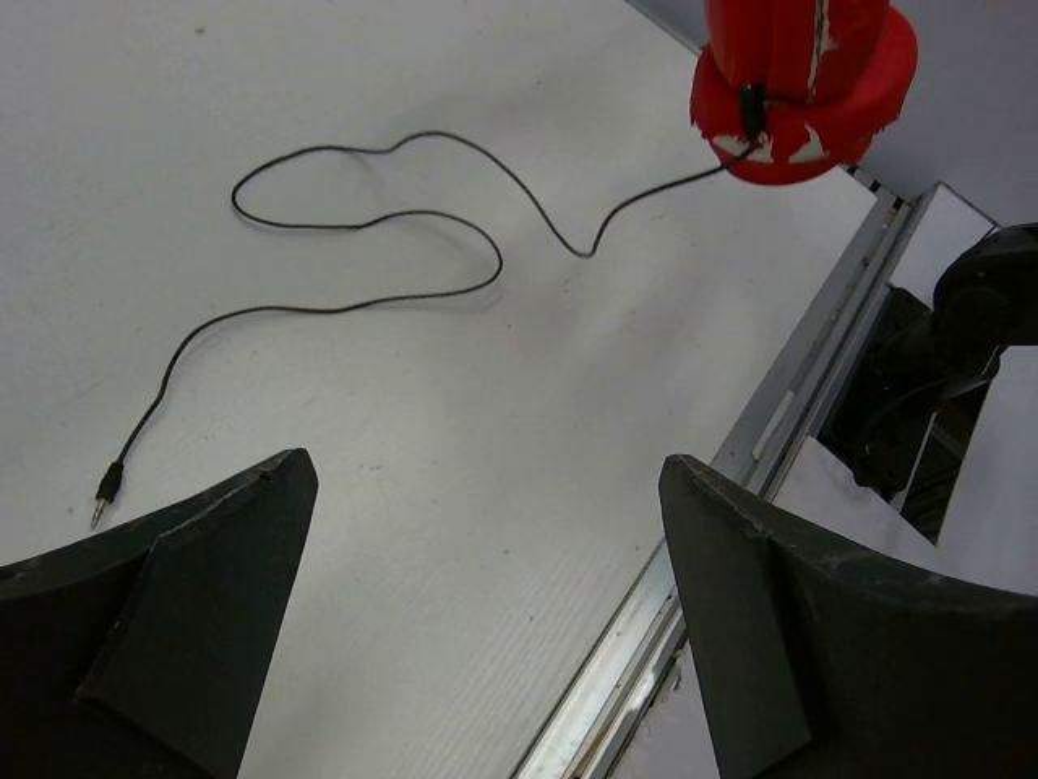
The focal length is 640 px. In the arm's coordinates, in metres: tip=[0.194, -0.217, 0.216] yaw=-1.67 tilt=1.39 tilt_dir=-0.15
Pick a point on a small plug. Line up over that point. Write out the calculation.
Small plug: at (107, 484)
Spot straight below the gripper: (374, 613)
Gap right in the picture ≈ -0.137 m
Gap up in the picture ≈ 0.052 m
Picture right, in the arm's axes = (cos(yaw), sin(yaw)) = (cos(-1.67), sin(-1.67)) = (-0.099, -0.995)
Picture up, in the arm's axes = (-sin(yaw), cos(yaw)) = (0.995, -0.099)
Move = gap right × picture right + gap up × picture up = -0.137 × (-0.099, -0.995) + 0.052 × (0.995, -0.099) = (0.065, 0.131) m
Goal = tip + move = (0.194, -0.217) + (0.065, 0.131) = (0.259, -0.086) m
Distance to move = √(0.065² + 0.131²) = 0.146 m
Lined up before moving (within 0.02 m)? 0.146 ≥ 0.02, so no
